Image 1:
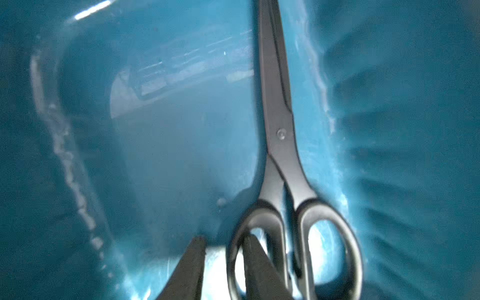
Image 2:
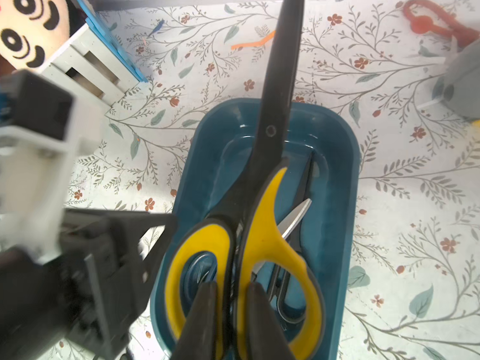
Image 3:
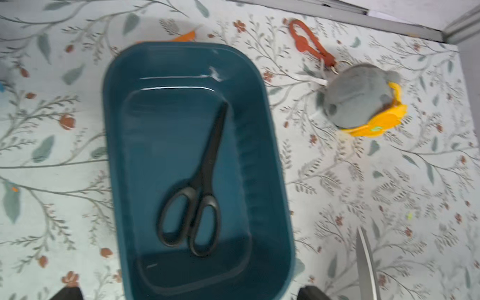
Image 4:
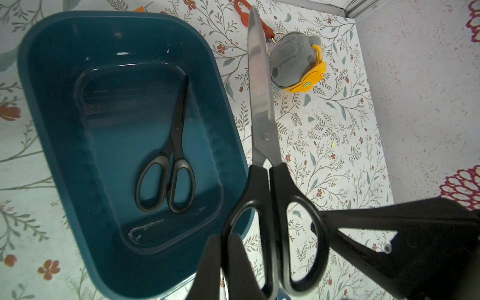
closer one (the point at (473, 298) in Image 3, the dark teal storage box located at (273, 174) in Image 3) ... dark teal storage box located at (273, 174) in Image 3
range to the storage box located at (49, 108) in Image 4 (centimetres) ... 14.6
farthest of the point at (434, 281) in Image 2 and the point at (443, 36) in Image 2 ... point at (443, 36) in Image 2
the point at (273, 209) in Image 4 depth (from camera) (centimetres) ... 10.2
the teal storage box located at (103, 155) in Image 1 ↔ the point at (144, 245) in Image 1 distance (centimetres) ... 5.2
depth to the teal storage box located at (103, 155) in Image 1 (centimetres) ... 8.9
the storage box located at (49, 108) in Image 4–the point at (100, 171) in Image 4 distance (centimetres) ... 7.4
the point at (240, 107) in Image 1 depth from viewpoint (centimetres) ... 8.7
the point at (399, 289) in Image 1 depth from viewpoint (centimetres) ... 8.8
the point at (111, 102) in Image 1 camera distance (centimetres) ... 8.6
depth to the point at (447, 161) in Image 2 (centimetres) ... 24.5
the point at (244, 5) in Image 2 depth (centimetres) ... 34.4
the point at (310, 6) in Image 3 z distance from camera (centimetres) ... 44.1
